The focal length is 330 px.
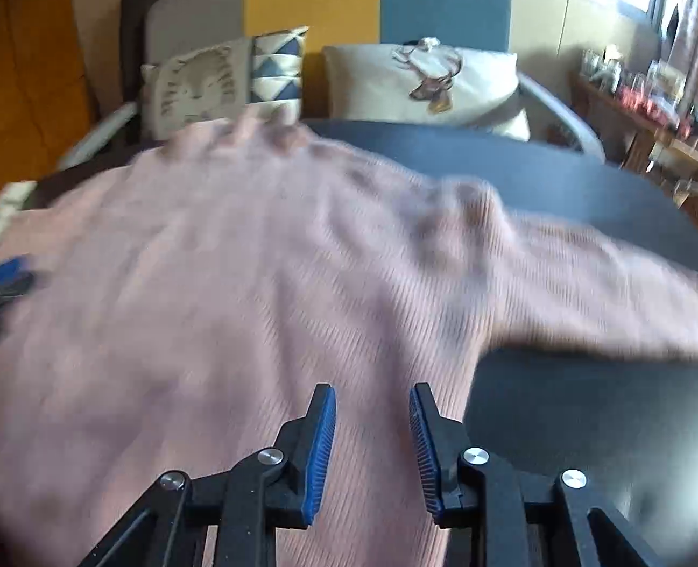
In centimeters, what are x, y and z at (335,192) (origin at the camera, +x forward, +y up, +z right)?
(30.4, 8.6, -1.3)

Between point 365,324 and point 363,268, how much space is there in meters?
0.05

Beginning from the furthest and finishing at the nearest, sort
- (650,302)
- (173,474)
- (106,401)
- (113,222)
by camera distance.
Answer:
(113,222) → (650,302) → (106,401) → (173,474)

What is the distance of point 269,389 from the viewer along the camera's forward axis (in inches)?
6.90

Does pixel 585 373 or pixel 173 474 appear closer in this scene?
pixel 173 474

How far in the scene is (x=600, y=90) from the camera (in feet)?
2.44

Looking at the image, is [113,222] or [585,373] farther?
[113,222]

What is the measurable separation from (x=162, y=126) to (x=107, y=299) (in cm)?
75.8

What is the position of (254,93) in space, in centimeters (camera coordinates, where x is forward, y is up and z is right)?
(70.0, 47.2, -23.6)

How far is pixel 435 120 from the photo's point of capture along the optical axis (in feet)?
2.16

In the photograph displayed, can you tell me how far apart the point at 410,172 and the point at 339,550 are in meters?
0.32

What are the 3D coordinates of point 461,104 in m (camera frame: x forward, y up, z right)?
(0.641, 0.410, 0.245)

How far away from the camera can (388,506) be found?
0.427 ft

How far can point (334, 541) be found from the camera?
4.68 inches

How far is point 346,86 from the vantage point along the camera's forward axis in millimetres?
685

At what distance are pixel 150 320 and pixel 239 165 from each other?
0.20 m

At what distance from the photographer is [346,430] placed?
158 millimetres

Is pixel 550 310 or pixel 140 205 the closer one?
pixel 550 310

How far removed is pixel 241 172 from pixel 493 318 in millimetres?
284

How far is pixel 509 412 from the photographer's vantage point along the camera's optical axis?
17.2 centimetres

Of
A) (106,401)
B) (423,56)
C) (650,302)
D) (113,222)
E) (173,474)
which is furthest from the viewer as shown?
(423,56)

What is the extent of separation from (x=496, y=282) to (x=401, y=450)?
0.14 meters

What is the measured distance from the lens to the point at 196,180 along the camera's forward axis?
0.33 metres
